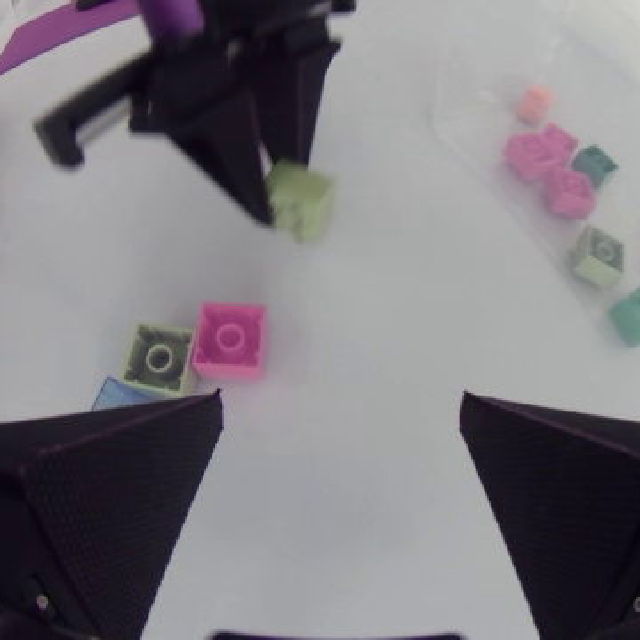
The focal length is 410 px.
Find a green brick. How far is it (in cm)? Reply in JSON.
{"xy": [301, 189], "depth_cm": 18.2}
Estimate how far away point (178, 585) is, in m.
0.140
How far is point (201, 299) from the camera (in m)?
0.210
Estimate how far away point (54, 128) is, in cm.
9.3
